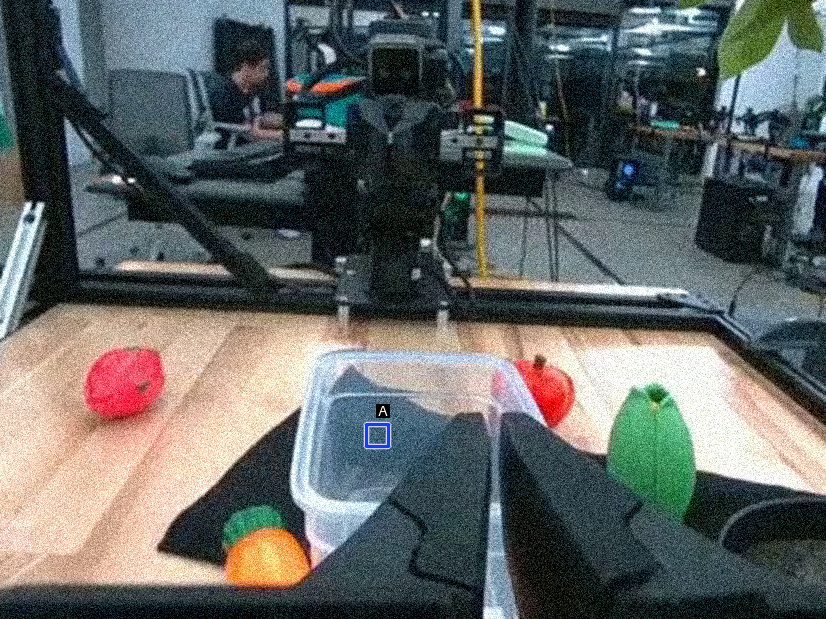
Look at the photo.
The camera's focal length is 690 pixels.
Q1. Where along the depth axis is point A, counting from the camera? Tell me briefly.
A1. From where the picture was taken, point A is about 439 mm away.

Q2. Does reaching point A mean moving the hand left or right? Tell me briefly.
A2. For alignment with point A, the direction of travel is left.

